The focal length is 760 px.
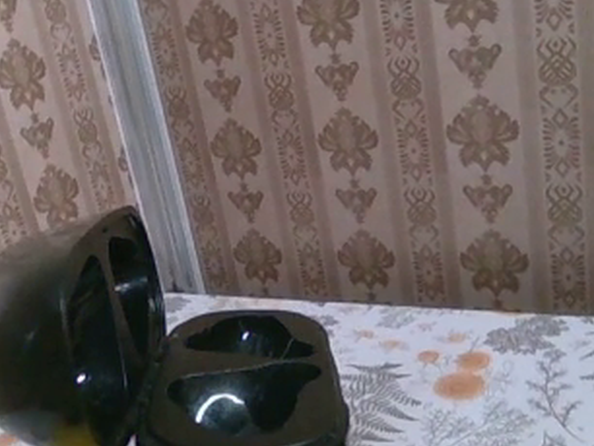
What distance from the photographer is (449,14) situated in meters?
0.72

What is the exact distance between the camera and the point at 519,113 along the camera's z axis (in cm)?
72.5

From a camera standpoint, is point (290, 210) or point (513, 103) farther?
point (290, 210)

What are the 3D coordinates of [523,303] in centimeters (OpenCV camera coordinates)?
(22.9, 8.3, 79.1)

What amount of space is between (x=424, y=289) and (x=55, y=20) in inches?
19.57

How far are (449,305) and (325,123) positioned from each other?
23.8cm

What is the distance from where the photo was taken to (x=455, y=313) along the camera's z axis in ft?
2.45

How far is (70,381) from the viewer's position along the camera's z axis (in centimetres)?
6.3

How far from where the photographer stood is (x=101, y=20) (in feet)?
2.84

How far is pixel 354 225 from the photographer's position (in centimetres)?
84.9

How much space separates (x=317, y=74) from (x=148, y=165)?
0.25m

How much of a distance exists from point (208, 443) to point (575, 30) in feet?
2.26

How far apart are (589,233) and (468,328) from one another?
0.481 ft

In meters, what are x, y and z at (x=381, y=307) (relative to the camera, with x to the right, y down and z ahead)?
(0.085, 0.087, 0.782)

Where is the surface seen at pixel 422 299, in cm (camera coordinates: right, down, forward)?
(13.6, 8.5, 84.2)

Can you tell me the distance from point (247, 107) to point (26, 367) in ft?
2.65

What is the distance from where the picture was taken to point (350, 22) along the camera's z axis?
0.77m

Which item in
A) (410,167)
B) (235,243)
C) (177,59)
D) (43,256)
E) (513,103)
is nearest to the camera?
(43,256)

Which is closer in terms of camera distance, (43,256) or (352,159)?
(43,256)

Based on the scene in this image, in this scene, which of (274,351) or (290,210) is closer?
(274,351)

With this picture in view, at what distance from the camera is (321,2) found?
772mm

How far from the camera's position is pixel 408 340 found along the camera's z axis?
71.0 cm

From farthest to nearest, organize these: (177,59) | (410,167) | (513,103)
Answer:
(177,59) > (410,167) > (513,103)
